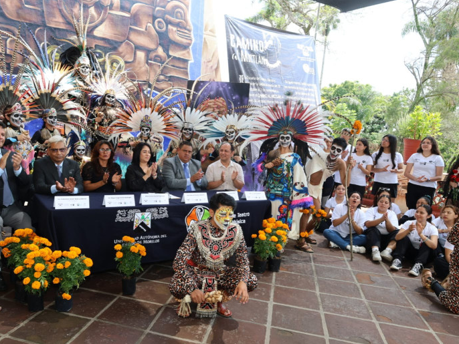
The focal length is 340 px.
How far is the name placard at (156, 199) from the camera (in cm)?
392.2
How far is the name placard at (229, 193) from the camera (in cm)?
453.1
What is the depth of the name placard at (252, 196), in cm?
467.2
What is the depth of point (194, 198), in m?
4.188
